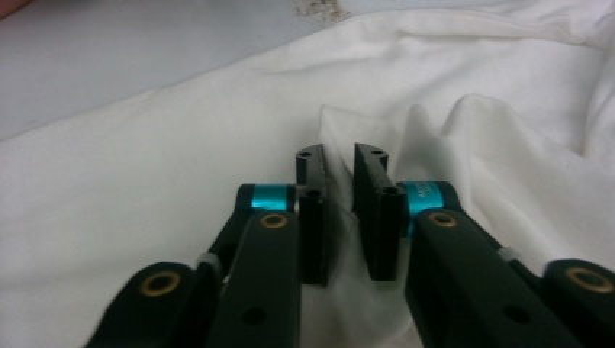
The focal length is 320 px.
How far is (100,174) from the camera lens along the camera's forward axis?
113 millimetres

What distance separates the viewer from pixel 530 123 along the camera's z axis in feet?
0.436

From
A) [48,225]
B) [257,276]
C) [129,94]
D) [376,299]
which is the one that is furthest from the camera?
[129,94]

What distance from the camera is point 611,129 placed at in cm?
13.2

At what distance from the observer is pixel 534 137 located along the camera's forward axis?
0.104 m

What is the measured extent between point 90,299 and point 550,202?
0.469 feet

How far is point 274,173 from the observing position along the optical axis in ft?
0.381

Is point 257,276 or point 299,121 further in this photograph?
point 299,121

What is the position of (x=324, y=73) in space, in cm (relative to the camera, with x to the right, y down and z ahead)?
(0.8, -4.5, 14.1)

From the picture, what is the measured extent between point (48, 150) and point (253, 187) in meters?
0.087

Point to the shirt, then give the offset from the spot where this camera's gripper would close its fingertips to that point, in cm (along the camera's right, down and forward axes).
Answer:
[180,166], offset (-5.5, -0.9, 0.4)

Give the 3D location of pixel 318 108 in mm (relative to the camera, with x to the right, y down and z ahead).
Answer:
(5, -27, 129)

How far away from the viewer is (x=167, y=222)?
0.106 metres

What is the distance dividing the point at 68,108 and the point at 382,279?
141 millimetres

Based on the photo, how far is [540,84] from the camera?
148 mm

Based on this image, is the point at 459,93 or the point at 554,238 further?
the point at 459,93

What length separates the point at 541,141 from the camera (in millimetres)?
104

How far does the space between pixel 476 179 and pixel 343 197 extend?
0.146 ft
